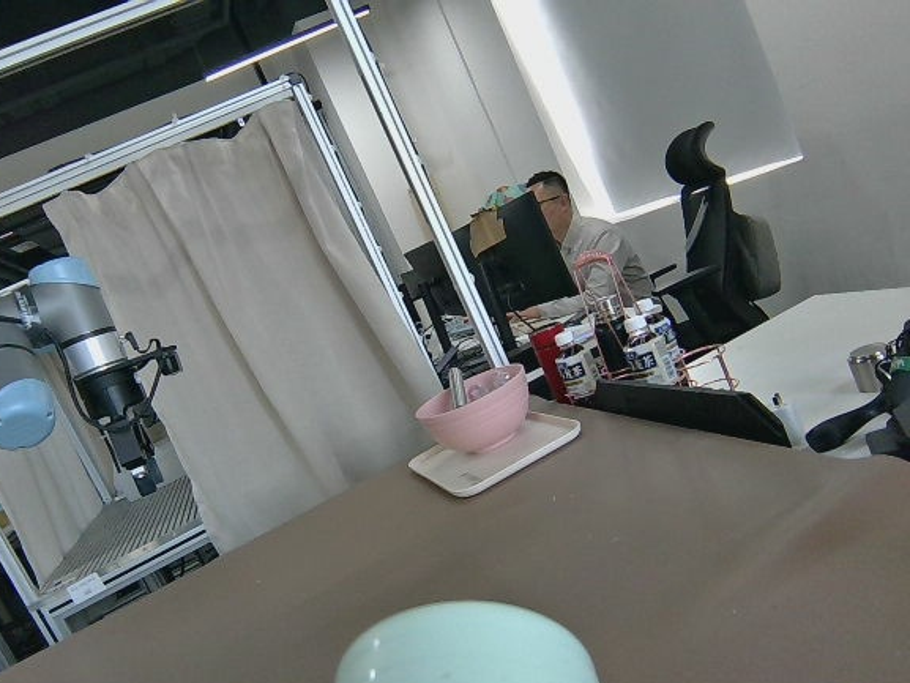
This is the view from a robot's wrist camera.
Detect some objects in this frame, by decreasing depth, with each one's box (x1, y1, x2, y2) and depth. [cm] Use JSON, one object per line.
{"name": "beige curtain", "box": [46, 101, 440, 551], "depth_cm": 193.9}
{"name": "white bottle", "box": [555, 328, 596, 401], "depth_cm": 124.6}
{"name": "white bottle", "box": [637, 298, 683, 361], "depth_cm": 115.7}
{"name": "pink bowl", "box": [415, 364, 528, 453], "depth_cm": 115.0}
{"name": "white tray", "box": [408, 412, 580, 497], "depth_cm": 114.5}
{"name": "white bottle", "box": [625, 315, 678, 385], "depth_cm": 109.0}
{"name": "silver metal cup", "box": [847, 342, 886, 393], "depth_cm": 102.2}
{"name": "white bottle", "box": [771, 393, 807, 448], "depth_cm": 95.9}

